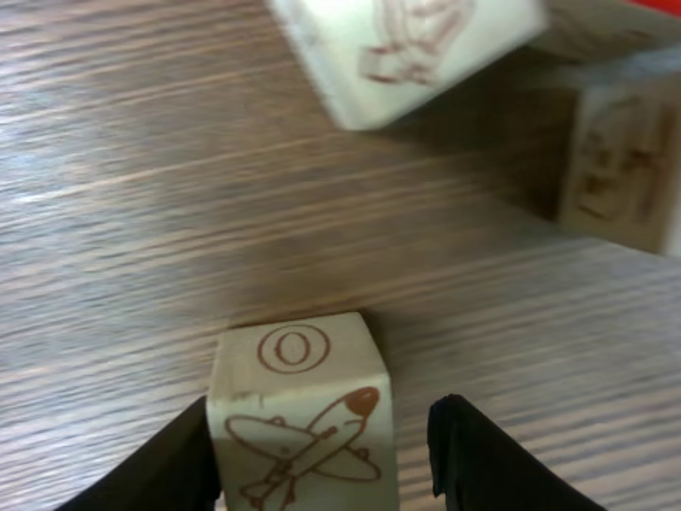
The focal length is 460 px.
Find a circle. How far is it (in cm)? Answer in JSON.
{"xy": [295, 347], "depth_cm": 9.1}
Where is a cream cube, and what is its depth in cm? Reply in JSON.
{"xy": [605, 29], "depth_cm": 7.5}
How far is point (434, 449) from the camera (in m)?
0.103
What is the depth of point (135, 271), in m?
0.095
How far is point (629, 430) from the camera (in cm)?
12.4
